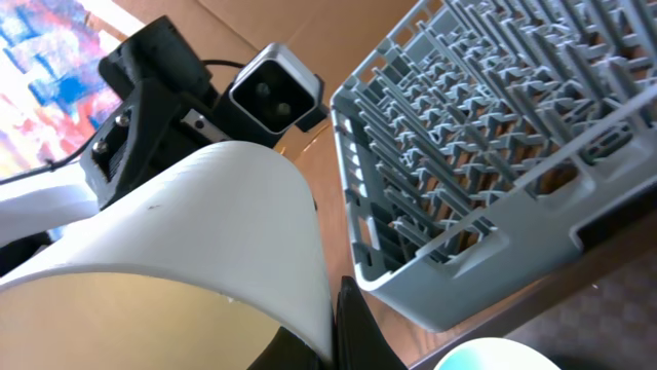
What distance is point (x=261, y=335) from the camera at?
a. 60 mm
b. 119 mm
b.
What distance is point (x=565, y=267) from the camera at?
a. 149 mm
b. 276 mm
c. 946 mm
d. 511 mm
b.
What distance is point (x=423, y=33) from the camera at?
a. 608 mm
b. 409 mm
a.
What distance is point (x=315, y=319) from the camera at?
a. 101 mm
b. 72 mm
b.
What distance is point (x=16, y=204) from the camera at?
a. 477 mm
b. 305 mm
b.
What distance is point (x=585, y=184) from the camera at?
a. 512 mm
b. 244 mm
b.
